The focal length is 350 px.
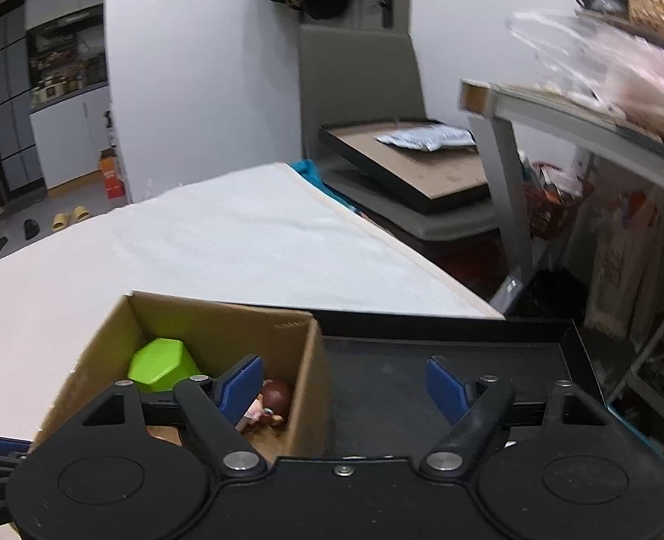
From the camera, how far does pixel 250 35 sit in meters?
1.32

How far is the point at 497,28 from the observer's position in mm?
646

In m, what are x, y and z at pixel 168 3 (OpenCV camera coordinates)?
(-0.730, -1.171, 1.053)

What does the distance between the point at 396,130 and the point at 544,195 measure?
46.2 centimetres

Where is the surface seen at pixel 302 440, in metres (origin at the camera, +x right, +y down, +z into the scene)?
(-0.017, 0.090, 0.168)

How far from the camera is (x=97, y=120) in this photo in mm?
2013

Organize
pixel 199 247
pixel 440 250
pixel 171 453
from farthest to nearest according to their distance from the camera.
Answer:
pixel 440 250, pixel 199 247, pixel 171 453

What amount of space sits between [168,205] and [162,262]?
21.2 cm

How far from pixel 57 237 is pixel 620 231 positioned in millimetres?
1095

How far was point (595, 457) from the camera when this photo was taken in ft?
0.15

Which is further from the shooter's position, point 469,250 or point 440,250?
point 469,250

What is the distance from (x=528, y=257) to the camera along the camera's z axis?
0.59 metres

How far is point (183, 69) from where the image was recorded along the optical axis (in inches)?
50.01

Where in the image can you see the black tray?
(426, 357)

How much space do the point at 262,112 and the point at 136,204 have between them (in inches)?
44.53

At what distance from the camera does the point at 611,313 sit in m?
0.48

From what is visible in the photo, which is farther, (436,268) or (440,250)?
(440,250)

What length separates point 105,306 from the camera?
384 mm
